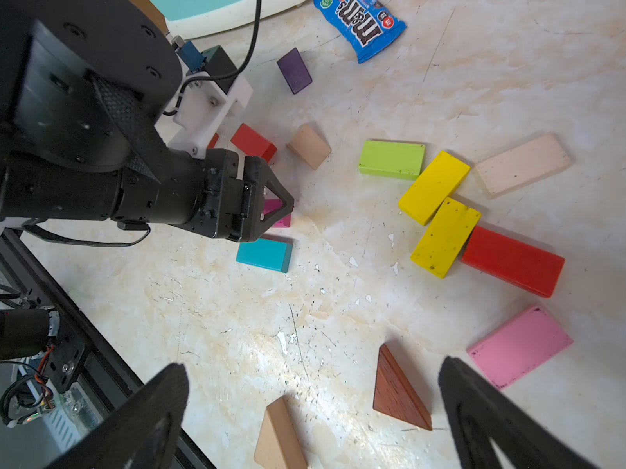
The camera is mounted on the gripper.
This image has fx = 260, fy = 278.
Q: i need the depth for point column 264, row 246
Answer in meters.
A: Estimated at 0.290 meters.
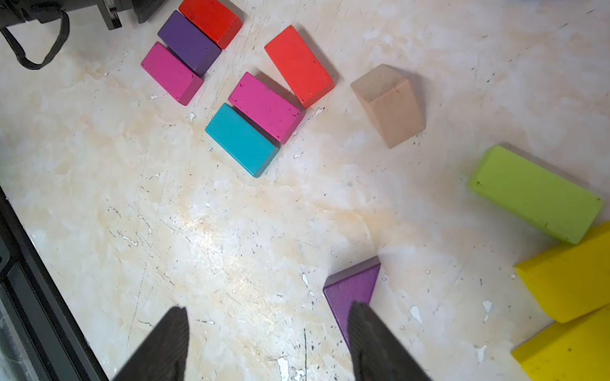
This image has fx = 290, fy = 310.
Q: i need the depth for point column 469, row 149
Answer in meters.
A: Estimated at 0.220 meters.
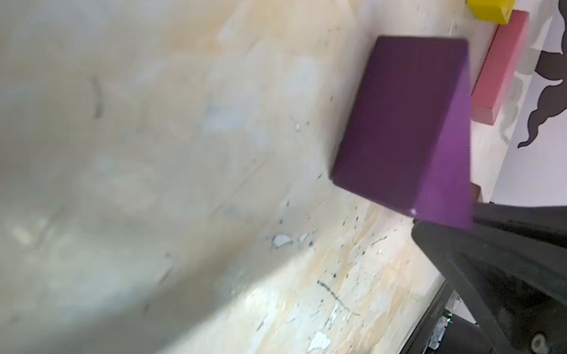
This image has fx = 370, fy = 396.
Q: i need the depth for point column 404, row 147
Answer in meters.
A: Estimated at 0.092 meters.
